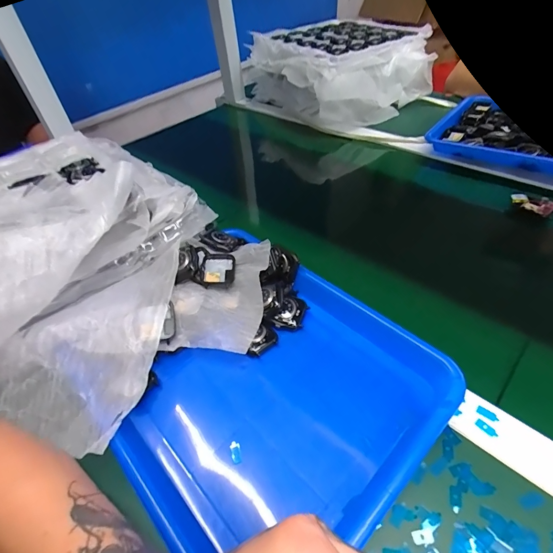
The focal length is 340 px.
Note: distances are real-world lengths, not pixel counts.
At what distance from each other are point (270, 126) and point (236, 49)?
0.591 feet

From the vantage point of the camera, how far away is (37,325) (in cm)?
32.7

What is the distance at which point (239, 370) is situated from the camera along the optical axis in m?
0.34

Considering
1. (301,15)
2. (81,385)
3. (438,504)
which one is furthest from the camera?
(301,15)

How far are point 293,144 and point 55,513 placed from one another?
2.771 ft

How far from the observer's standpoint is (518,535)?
23.4cm

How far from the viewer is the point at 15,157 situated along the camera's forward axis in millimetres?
475

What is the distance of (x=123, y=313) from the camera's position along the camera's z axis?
33.8cm

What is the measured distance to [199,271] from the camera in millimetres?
384

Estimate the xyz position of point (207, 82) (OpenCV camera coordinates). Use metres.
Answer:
(-0.288, -0.807, 1.425)

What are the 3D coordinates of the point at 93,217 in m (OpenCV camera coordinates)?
(-0.179, -0.058, 0.335)

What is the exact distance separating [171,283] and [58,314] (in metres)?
0.11

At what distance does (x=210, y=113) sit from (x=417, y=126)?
50.7 centimetres

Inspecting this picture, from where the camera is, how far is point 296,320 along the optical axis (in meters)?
0.36

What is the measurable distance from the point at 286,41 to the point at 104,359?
74.8cm

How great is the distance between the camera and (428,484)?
0.26 metres

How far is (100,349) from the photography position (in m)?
0.32

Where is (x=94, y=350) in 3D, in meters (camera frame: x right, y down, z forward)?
(-0.169, 0.069, 0.319)

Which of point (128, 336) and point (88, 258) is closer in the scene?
point (128, 336)

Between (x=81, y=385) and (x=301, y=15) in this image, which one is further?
(x=301, y=15)

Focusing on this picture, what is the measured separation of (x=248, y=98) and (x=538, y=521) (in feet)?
3.04

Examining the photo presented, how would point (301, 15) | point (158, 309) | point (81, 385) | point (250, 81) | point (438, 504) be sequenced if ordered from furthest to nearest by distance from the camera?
point (301, 15) > point (250, 81) > point (158, 309) > point (81, 385) > point (438, 504)
